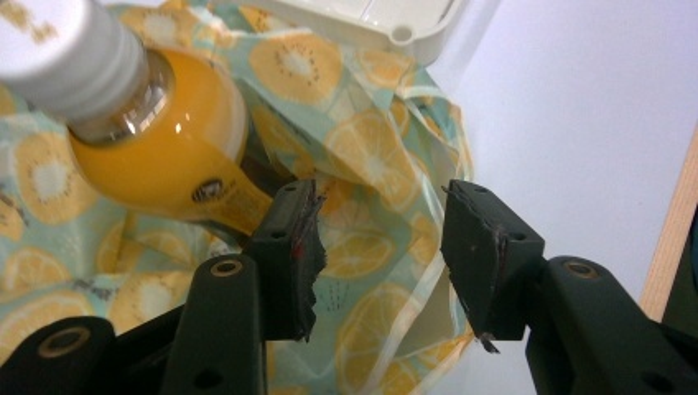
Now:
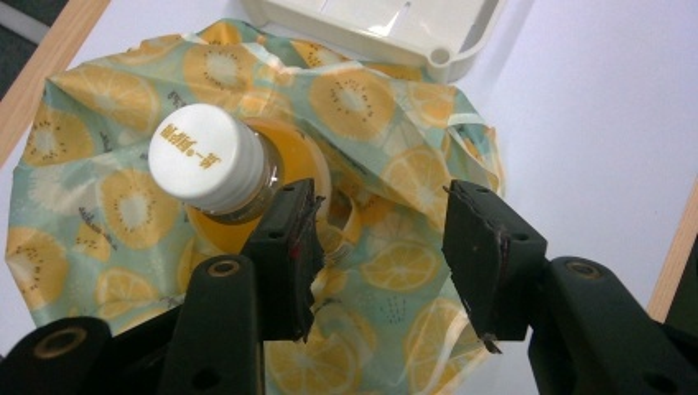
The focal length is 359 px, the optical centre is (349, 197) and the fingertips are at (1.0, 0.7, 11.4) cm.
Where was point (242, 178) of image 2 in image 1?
[93, 68]
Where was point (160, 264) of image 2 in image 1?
[76, 243]
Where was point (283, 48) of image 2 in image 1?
[232, 15]
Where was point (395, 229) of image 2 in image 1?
[352, 219]
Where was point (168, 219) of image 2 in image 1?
[90, 192]
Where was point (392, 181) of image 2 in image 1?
[337, 149]
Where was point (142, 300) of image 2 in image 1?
[51, 284]
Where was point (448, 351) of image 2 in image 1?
[394, 344]
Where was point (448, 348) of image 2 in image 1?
[394, 340]
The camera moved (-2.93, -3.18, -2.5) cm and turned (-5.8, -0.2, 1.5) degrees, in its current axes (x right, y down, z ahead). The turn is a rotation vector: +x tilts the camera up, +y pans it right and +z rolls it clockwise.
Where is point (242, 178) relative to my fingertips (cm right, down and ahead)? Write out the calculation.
Match in image 1: (93, 68)
Lens distortion: small
With the camera's turn undone = (93, 68) rotated by (5.8, 0.2, -1.5) degrees = (80, 33)
Parallax in x = 80 - 242 = -162 px
Pixels from centre = 80 - 349 = -269 px
Depth = (focal length · move right - pixels from centre · move ahead) / parallax = (359 · (-2.93) - (-269) · (-2.5)) / (-162) = (-1051.87 - 672.5) / (-162) = -1724.37 / (-162) = 10.6 cm
Right of the camera = (x - centre x) · depth / focal length = (242 - 349) · 10.6 / 359 = -3.2 cm
Down from the camera = (y - centre y) · depth / focal length = (178 - 197) · 10.6 / 359 = -0.6 cm
Offset = (right, down, depth) - fingertips = (-3.2, -0.6, 10.6) - (1.0, 0.7, 11.4) = (-4.2, -1.3, -0.8) cm
Between the fingers? maybe
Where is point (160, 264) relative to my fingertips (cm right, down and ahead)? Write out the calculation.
Match in image 1: (76, 243)
Lens distortion: small
With the camera's turn undone = (76, 243) rotated by (5.8, 0.2, -1.5) degrees = (81, 213)
Parallax in x = 81 - 160 = -79 px
Pixels from centre = 81 - 349 = -268 px
Depth = (focal length · move right - pixels from centre · move ahead) / parallax = (359 · (-2.93) - (-268) · (-2.5)) / (-79) = (-1051.87 - 670) / (-79) = -1721.87 / (-79) = 21.8 cm
Right of the camera = (x - centre x) · depth / focal length = (160 - 349) · 21.8 / 359 = -11.5 cm
Down from the camera = (y - centre y) · depth / focal length = (264 - 197) · 21.8 / 359 = 4.1 cm
Offset = (right, down, depth) - fingertips = (-11.5, 4.1, 21.8) - (1.0, 0.7, 11.4) = (-12.5, 3.4, 10.4) cm
Between the fingers? no
